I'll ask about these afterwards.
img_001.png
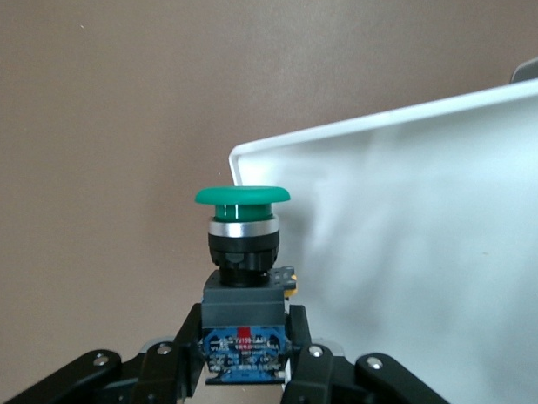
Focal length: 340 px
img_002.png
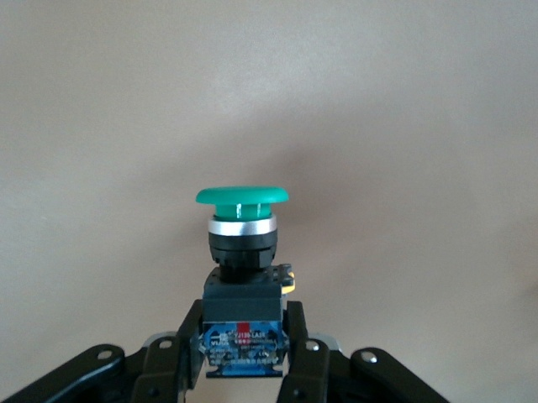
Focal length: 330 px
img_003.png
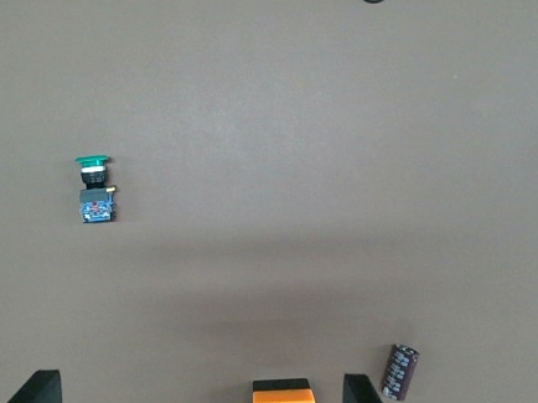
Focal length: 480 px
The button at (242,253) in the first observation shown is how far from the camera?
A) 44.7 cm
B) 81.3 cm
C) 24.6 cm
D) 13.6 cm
D)
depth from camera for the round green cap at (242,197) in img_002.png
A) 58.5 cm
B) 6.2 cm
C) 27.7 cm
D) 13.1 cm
D)
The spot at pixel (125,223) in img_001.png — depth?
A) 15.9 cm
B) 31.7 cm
B)
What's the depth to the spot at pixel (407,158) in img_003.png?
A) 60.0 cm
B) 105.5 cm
A)
